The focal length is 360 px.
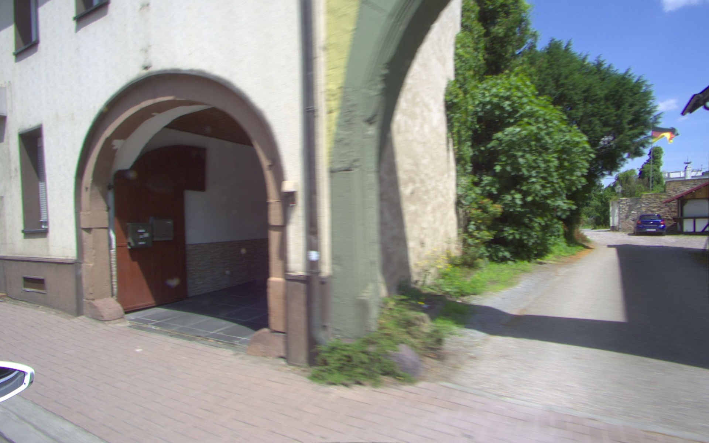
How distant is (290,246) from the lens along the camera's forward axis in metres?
3.63

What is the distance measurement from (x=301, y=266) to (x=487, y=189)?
271 inches

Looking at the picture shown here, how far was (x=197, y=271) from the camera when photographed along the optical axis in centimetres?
739

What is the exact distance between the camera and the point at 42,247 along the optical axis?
628 centimetres

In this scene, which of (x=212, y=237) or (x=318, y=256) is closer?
(x=318, y=256)

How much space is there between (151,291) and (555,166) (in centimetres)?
918

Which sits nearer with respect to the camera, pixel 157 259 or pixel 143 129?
pixel 143 129

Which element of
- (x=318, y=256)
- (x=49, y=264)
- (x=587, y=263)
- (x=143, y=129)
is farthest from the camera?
(x=587, y=263)

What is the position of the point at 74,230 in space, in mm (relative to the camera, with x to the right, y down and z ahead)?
(-4452, 34, 5742)

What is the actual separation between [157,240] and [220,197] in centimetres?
182

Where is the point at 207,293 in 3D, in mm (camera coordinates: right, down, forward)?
(-3057, 1305, 7513)

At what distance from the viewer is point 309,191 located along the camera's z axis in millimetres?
3362

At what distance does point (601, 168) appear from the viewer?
12690 mm

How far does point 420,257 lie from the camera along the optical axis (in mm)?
6034

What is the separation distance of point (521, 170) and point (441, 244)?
346cm

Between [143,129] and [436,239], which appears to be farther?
[436,239]

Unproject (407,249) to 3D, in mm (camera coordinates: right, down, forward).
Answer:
(796, 311, 5437)

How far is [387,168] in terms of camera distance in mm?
4754

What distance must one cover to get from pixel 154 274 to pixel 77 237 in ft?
4.18

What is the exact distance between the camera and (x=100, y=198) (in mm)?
5740

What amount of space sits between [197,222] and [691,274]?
10628 millimetres

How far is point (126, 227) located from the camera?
19.6 ft

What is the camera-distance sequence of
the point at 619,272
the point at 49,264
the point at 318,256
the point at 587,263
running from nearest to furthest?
the point at 318,256, the point at 49,264, the point at 619,272, the point at 587,263
